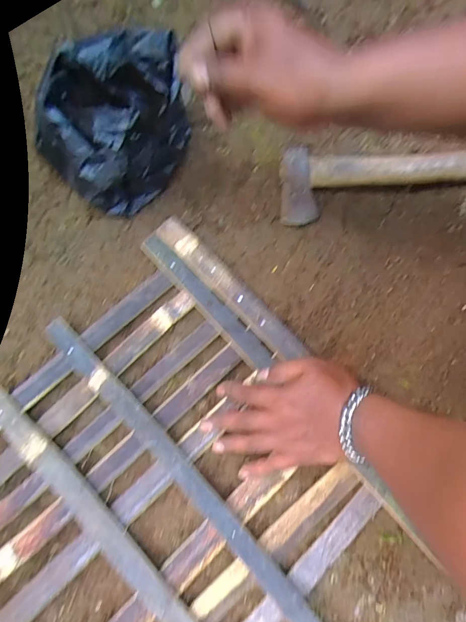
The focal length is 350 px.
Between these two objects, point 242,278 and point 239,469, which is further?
point 242,278

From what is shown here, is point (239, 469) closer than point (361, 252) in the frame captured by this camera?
Yes

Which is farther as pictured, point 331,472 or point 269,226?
point 269,226

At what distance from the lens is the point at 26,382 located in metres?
0.408

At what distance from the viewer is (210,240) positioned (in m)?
0.446

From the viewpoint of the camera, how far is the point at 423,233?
44.2cm

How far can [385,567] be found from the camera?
0.377 m

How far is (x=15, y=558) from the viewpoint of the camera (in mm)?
379

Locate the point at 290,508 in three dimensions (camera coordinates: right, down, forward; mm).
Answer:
(62, 214, 386)

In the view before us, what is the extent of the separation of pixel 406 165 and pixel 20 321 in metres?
0.516

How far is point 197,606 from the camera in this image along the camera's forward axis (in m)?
0.365

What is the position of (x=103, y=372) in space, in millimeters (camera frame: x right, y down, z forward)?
(-146, 69, 400)

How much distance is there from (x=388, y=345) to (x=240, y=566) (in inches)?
11.44

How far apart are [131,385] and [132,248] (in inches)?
6.81

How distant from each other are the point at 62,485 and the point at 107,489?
0.047 metres

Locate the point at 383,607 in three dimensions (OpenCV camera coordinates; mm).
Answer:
(157, 307, 369)

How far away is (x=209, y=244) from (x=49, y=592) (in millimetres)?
417

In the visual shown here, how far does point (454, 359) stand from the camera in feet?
1.365

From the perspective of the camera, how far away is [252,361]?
40.7cm

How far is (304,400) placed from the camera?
13.72 inches

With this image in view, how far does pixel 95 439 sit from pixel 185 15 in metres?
0.626
